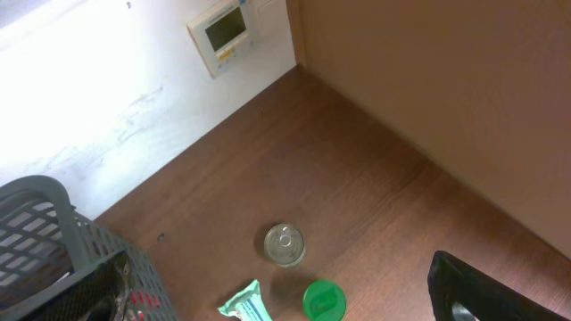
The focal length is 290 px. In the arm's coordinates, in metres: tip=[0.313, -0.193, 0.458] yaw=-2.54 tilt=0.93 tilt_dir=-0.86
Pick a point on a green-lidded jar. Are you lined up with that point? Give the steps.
Green-lidded jar: at (324, 297)
Where the gripper would land if lowered straight down: (319, 304)
Gap right in the picture ≈ 0.008 m
Gap up in the picture ≈ 0.009 m
Picture right, in the arm's axes = (cos(yaw), sin(yaw)) = (cos(-2.54), sin(-2.54)) = (-0.824, -0.566)
Picture up, in the arm's axes = (-sin(yaw), cos(yaw)) = (0.566, -0.824)
Move = gap right × picture right + gap up × picture up = 0.008 × (-0.824, -0.566) + 0.009 × (0.566, -0.824) = (-0.001, -0.012) m
New position = tip + move = (0.313, -0.193) + (-0.001, -0.012) = (0.312, -0.205) m
Distance to move = √((-0.001)² + (-0.012)²) = 0.012 m
Lined up (within 0.02 m)? 0.012 < 0.02, so yes
